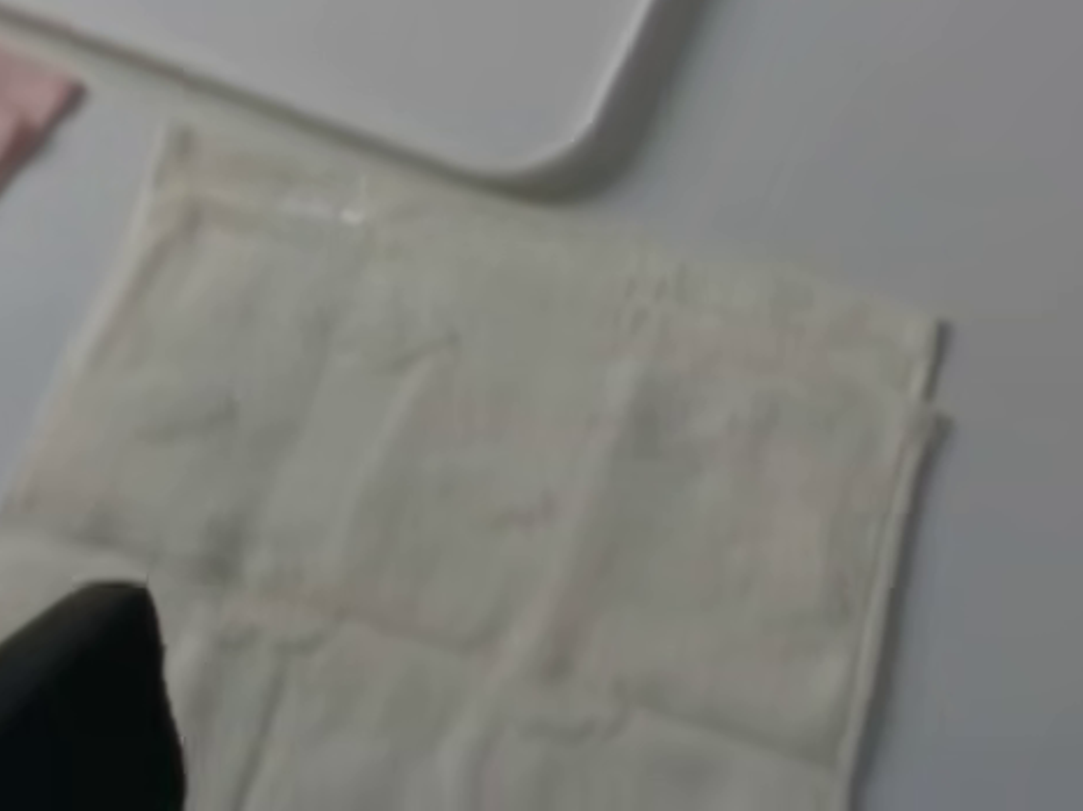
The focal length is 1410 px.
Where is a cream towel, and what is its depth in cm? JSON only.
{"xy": [505, 512], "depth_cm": 41.0}
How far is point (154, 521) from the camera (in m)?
0.40
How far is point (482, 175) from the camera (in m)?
0.45
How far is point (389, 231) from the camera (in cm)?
44.2
